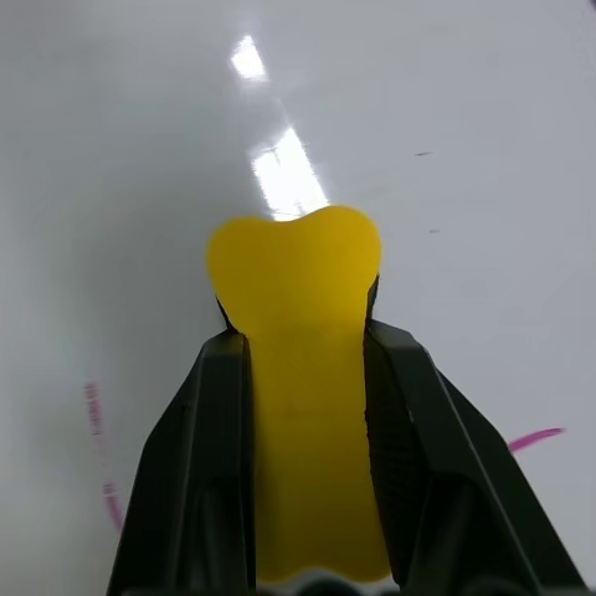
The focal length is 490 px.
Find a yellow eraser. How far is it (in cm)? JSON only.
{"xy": [292, 267], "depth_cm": 9.1}
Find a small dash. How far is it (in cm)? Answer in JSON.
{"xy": [535, 437], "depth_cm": 11.1}
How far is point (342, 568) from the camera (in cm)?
8.3
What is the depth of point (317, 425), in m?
0.084
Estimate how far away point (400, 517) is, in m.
0.070
